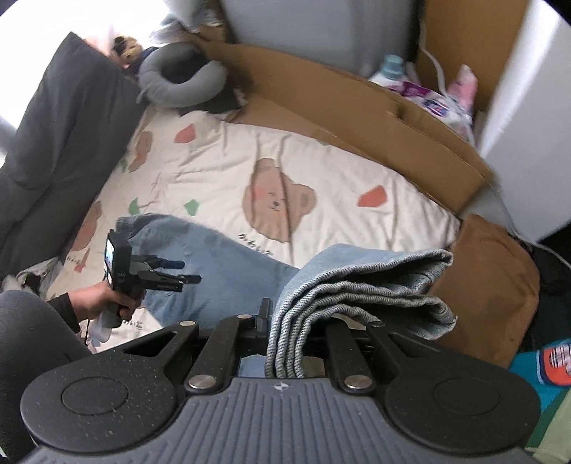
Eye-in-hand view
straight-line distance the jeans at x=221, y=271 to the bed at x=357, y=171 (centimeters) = 42.5
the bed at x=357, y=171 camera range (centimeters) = 66.0
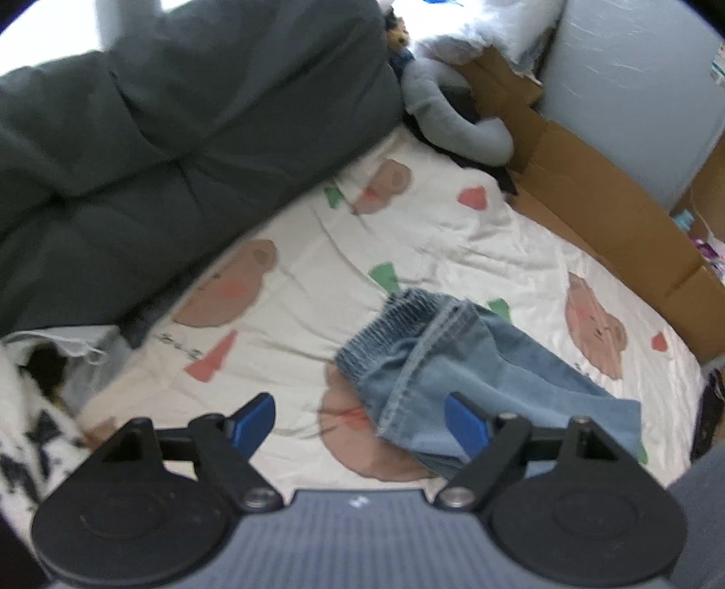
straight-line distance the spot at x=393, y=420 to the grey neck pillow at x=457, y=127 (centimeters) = 57.4
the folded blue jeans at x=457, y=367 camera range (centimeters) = 42.5
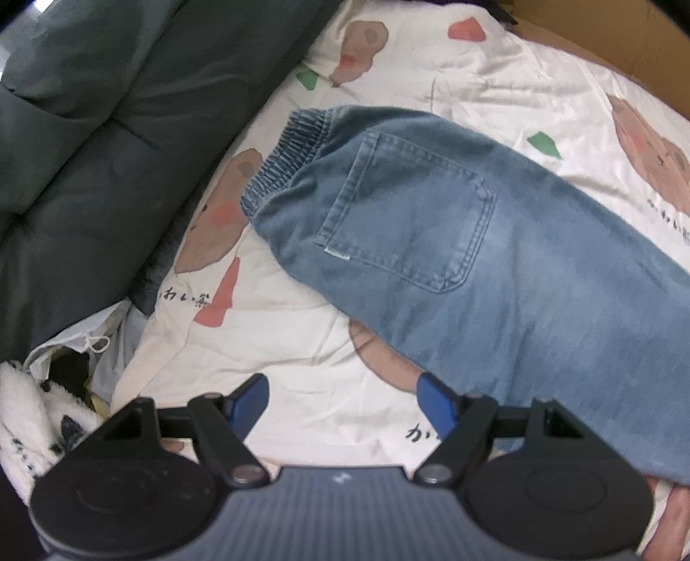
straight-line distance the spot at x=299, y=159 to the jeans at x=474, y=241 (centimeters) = 21.7
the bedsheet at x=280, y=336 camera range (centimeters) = 35.4
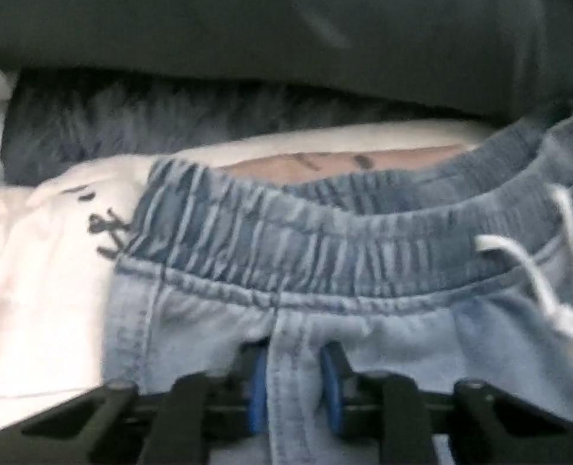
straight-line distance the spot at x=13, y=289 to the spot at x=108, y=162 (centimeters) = 7.6
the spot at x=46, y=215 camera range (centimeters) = 15.9
